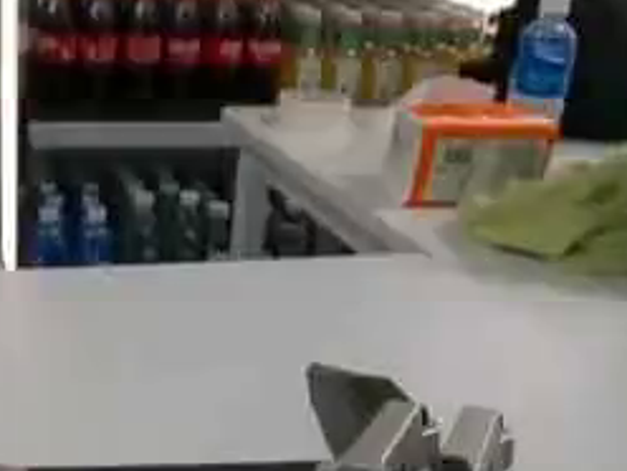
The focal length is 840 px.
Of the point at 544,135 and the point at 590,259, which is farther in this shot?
the point at 544,135

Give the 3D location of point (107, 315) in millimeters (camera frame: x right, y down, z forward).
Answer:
(-136, 53, 543)

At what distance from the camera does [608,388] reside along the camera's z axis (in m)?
0.56

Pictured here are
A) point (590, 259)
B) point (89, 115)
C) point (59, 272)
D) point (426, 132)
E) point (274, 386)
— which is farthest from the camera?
point (89, 115)

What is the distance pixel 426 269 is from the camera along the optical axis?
70.9cm

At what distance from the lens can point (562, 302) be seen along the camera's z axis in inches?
26.90

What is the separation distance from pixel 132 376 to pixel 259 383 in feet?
0.24

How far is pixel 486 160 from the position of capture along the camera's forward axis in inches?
34.64

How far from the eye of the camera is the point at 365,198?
0.88m

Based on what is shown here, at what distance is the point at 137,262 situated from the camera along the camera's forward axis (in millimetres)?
1416

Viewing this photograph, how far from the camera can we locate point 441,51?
155.1cm

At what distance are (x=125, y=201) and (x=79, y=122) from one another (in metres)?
0.18

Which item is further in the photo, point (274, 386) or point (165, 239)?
point (165, 239)

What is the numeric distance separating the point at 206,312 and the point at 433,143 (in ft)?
1.21

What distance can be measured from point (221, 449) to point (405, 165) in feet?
1.66

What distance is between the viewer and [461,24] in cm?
157.0

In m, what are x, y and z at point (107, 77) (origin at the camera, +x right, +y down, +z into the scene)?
(-0.334, -0.258, 1.323)

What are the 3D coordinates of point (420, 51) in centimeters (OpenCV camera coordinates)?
(18.0, -32.2, 153.2)

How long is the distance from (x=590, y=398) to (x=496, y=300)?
140 mm

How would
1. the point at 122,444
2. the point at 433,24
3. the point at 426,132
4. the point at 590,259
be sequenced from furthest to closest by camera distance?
the point at 433,24, the point at 426,132, the point at 590,259, the point at 122,444

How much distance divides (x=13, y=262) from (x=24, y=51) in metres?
0.32

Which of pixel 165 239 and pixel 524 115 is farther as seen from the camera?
pixel 165 239

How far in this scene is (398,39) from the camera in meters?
1.51
